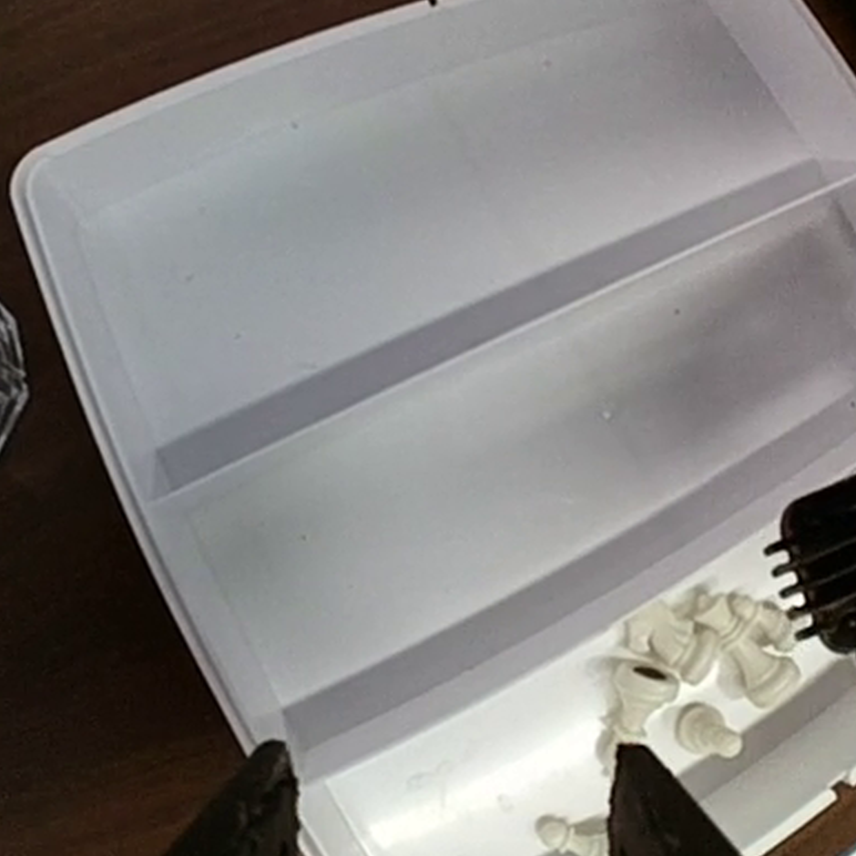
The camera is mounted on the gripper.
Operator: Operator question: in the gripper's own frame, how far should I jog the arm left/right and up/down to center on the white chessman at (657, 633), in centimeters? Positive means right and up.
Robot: 6.0, -6.4
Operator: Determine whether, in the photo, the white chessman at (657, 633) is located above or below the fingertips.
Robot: above
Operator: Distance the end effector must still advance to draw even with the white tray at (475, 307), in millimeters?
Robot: 156
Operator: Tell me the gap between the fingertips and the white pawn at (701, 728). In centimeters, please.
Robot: 14.4
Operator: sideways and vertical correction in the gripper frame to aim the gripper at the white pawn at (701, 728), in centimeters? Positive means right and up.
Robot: 7.6, -9.1
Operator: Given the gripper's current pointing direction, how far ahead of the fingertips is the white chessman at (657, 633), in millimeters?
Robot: 98
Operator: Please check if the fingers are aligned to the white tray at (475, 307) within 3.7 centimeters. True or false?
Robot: true
